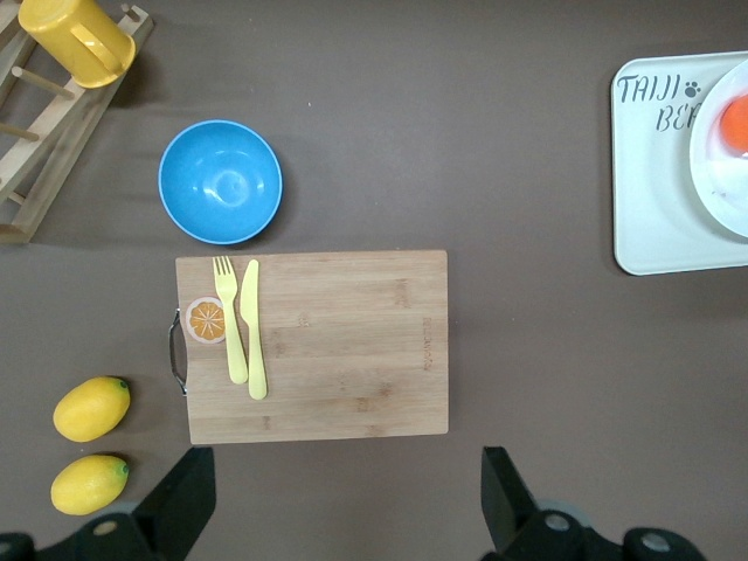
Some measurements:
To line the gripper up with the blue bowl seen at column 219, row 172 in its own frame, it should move 6.9 in to the left and 6.4 in up.
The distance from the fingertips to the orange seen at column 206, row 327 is 17.0 in.
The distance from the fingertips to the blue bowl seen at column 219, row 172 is 17.7 in.
